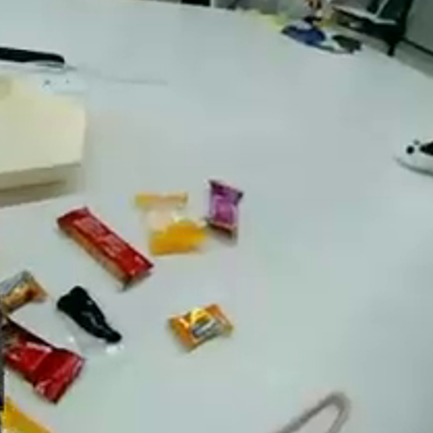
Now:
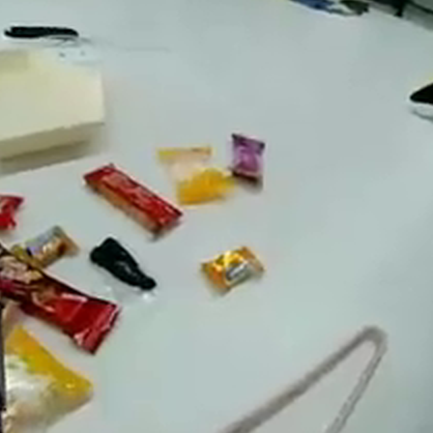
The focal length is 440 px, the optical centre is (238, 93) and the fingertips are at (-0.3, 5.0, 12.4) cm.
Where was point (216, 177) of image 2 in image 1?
[191, 227]
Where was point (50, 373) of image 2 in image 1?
[11, 422]
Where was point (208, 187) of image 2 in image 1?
[182, 238]
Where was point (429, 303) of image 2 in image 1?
[399, 367]
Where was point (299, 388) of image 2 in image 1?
out of view
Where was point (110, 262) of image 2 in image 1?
[76, 311]
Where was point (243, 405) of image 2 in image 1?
out of view
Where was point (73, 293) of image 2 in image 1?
[38, 342]
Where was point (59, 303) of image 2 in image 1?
[23, 351]
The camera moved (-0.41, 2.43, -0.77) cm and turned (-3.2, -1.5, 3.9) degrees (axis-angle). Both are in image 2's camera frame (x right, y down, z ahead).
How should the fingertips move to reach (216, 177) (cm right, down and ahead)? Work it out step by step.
Same point in image 1: (191, 227)
Lens distortion: too large to triangulate
Depth ≈ 37.9 cm
Right of the camera = (x - centre x) × depth / focal length = (216 - 238) × 37.9 / 440 = -1.9 cm
Down from the camera = (y - centre y) × depth / focal length = (177 - 93) × 37.9 / 440 = 7.2 cm
Offset = (right, down, depth) - fingertips = (-1.9, 7.2, 37.9) - (-0.3, 5.0, 12.4) = (-1.6, 2.2, 25.5) cm
If I closed now, would that point be between the fingertips? no
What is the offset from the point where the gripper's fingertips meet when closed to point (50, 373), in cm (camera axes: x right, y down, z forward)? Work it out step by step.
Same point in image 1: (11, 422)
Lens distortion: too large to triangulate
Depth ≈ 17.0 cm
Right of the camera ≈ -9.2 cm
Down from the camera ≈ 13.8 cm
Offset = (right, down, depth) - fingertips = (-9.2, 13.8, 17.0) - (-0.3, 5.0, 12.4) = (-8.9, 8.8, 4.6) cm
If I closed now, would that point be between the fingertips? no
